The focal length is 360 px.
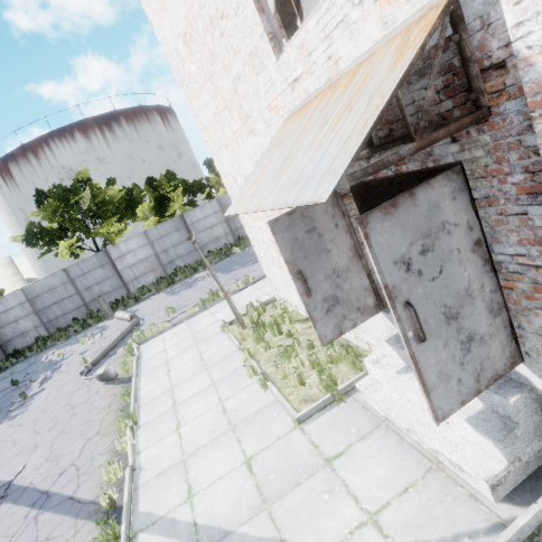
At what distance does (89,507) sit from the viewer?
6405 mm

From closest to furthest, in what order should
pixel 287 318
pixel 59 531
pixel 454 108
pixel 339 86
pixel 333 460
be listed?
pixel 454 108 → pixel 339 86 → pixel 333 460 → pixel 59 531 → pixel 287 318

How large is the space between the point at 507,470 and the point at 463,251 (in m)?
2.41

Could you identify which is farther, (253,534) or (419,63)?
(253,534)

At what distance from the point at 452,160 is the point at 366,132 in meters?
1.42

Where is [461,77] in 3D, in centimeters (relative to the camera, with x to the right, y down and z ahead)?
(154, -156, 290)

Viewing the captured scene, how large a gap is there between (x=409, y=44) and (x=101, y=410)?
35.3ft

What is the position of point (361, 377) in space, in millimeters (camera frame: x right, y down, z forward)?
(1569, 1871, 6483)

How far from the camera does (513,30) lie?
2.26 meters

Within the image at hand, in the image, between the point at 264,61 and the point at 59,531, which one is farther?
the point at 59,531

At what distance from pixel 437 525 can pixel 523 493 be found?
0.94m

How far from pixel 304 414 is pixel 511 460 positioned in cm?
301

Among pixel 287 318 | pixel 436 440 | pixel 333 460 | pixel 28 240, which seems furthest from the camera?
pixel 28 240

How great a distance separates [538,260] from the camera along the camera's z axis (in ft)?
10.3

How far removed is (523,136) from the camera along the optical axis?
273 cm

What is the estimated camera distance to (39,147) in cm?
7509

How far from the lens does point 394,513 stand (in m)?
4.24

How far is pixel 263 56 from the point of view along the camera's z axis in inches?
211

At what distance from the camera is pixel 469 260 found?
348cm

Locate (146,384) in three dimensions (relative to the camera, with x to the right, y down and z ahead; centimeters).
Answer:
(-358, 323, 1022)

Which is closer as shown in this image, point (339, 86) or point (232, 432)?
point (339, 86)

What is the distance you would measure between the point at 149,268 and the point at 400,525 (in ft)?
79.2

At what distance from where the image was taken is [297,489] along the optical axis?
504 cm
